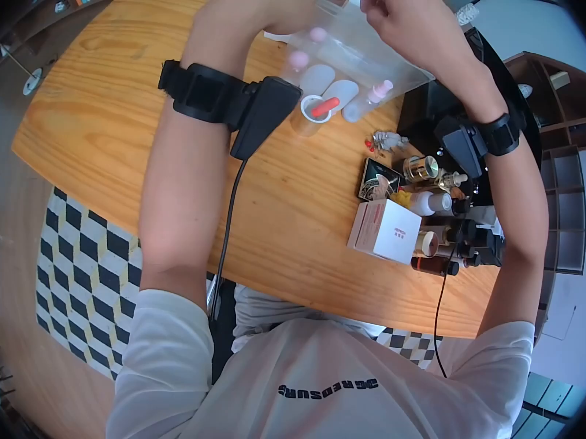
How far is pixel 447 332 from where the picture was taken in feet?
1.34

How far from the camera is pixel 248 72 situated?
29.6 centimetres

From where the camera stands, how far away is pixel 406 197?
12.23 inches

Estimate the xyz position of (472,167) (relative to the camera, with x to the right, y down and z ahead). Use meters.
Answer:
(0.188, -0.054, 0.176)

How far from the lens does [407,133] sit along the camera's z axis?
36.5 cm

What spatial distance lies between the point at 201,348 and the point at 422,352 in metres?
2.00

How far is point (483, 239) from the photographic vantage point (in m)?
0.32

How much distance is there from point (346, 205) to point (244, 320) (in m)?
0.36

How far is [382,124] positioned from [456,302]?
1.447 feet

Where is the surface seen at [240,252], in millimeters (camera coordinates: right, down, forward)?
(-69, 43, 291)

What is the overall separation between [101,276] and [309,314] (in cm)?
109.6

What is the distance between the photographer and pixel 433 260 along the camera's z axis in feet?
1.07

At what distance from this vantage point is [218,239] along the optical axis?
0.28m

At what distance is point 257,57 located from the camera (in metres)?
0.31

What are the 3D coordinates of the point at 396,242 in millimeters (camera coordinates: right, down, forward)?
(136, 31, 275)

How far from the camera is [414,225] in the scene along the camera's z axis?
28.3 centimetres

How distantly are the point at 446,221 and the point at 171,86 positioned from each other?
1.430 feet
